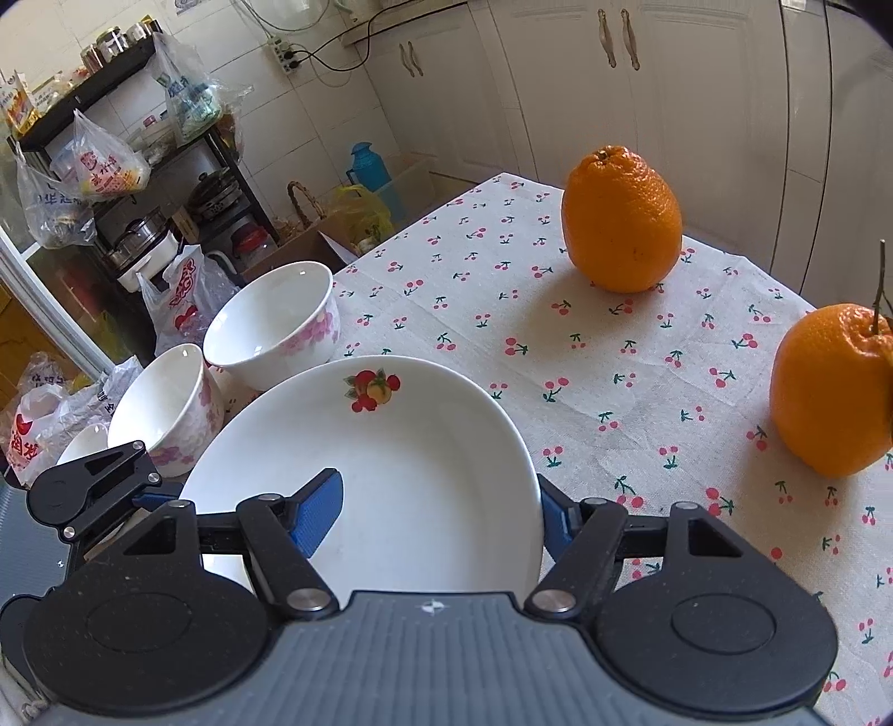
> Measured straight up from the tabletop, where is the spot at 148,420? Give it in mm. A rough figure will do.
About 31 mm
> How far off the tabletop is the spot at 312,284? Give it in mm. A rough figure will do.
About 42 mm
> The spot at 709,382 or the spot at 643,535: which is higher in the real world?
The spot at 643,535
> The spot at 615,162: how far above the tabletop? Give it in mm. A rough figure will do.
About 89 mm
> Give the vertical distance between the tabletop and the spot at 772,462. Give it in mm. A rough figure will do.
About 0 mm
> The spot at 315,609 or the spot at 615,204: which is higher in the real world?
The spot at 315,609
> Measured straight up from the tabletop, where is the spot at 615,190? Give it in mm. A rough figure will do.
About 77 mm
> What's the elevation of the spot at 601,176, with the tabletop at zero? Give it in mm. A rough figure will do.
About 82 mm
